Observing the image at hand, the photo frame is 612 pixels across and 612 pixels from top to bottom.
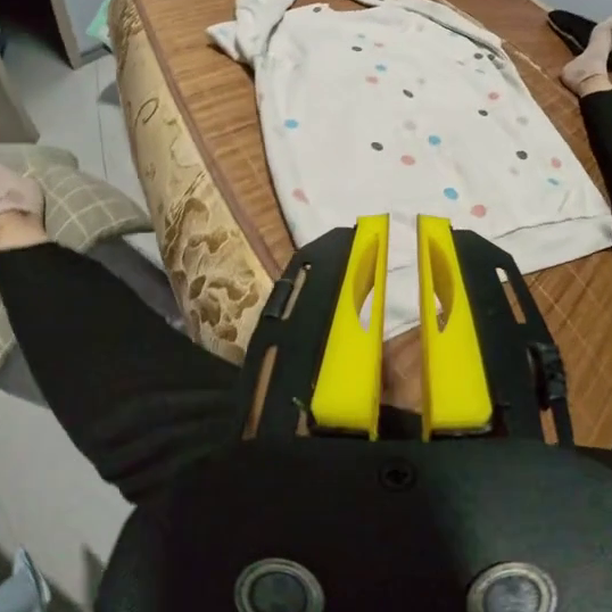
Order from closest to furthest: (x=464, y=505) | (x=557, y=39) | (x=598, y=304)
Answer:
(x=464, y=505), (x=598, y=304), (x=557, y=39)

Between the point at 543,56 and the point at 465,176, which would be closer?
the point at 465,176

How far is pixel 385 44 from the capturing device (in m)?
0.506

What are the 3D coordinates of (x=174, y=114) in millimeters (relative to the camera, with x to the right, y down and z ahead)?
(-226, -278, 437)

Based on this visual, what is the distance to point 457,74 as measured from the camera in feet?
1.593

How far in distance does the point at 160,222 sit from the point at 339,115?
1.010 feet

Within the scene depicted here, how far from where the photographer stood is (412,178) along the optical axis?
39.2 cm

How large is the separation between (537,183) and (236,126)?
488 mm

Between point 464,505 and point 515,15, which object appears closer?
point 464,505

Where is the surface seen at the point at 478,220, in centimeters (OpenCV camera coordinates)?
(22.6, -10.8, 37.0)

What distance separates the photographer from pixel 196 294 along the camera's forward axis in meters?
0.397

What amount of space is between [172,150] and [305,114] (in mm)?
207

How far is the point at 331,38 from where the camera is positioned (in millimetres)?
498

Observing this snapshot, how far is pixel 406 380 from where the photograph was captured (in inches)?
13.10

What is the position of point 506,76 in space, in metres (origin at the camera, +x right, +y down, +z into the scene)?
(0.425, -0.499, 0.484)

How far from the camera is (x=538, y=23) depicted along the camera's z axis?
667 mm

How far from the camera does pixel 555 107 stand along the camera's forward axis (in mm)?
491

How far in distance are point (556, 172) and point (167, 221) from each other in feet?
2.068

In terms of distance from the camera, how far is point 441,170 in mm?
397

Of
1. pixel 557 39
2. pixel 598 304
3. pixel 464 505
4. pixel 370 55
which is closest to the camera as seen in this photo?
pixel 464 505

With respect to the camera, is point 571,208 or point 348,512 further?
point 571,208

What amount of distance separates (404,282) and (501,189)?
229mm

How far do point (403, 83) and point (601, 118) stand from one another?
494 mm
